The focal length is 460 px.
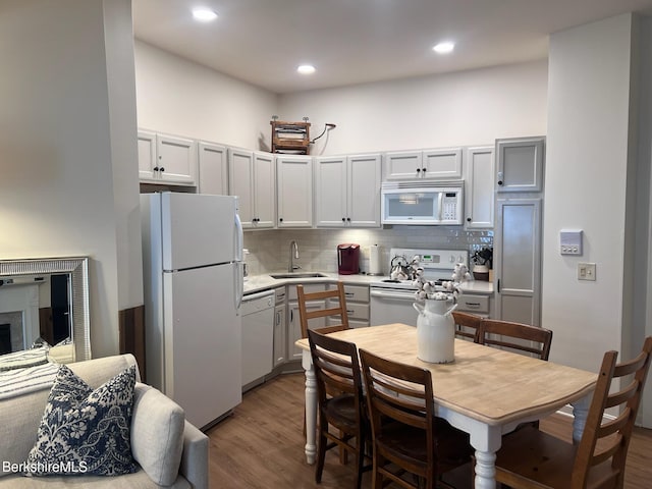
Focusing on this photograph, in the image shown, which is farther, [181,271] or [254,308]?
[254,308]

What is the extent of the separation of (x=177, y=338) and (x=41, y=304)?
33.0 inches

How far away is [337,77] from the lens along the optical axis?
15.2 ft

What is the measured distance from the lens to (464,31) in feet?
11.1

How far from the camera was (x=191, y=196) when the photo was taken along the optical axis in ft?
10.1

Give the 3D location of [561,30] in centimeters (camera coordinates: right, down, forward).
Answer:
(174, -159, 337)

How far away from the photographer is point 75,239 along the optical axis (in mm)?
2562

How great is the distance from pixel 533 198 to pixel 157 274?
2880 millimetres

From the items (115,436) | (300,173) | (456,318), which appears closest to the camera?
(115,436)

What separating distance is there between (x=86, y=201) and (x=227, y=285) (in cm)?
118

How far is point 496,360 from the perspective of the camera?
237 centimetres

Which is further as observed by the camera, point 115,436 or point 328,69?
point 328,69

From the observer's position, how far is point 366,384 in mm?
2178

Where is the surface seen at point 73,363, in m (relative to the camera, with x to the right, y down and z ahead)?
(-1.30, 0.61, 2.36)

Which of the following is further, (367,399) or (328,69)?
(328,69)

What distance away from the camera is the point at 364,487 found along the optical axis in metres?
2.61

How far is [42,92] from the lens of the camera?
8.14 feet

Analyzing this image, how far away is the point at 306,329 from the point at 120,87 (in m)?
1.83

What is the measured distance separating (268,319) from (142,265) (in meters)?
1.45

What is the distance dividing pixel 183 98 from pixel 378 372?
305cm

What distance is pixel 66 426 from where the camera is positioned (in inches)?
73.2

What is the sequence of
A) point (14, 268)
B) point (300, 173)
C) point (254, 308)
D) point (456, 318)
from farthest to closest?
point (300, 173)
point (254, 308)
point (456, 318)
point (14, 268)

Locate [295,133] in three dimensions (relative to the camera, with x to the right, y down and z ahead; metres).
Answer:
(-0.32, -1.18, 4.86)
